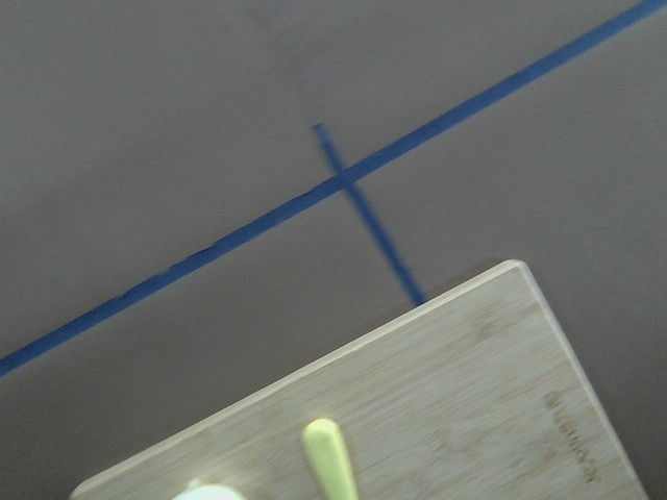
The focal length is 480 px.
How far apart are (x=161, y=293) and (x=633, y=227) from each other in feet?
1.037

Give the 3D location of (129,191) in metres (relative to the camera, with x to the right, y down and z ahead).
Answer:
(-0.130, -0.039, 0.308)

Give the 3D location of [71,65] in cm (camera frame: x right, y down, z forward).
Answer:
(-16.4, -11.7, 30.1)

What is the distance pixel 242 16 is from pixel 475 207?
7.58 inches

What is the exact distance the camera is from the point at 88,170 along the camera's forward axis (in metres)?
0.306

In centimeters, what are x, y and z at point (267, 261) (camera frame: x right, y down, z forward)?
(-4.3, 0.6, 31.5)

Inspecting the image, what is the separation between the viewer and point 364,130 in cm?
31.3

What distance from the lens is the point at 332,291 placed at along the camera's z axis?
0.318 metres

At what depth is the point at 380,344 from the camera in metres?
0.306

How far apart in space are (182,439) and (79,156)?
0.623ft

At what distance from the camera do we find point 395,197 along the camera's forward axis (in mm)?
316

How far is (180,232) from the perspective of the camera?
0.312 metres

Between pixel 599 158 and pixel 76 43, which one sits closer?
pixel 76 43

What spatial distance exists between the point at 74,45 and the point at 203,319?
190mm

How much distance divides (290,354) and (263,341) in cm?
2.0

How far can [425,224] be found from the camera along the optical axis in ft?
1.045

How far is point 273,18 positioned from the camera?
305 millimetres

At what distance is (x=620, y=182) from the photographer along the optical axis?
323 mm

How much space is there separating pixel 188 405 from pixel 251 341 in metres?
0.060
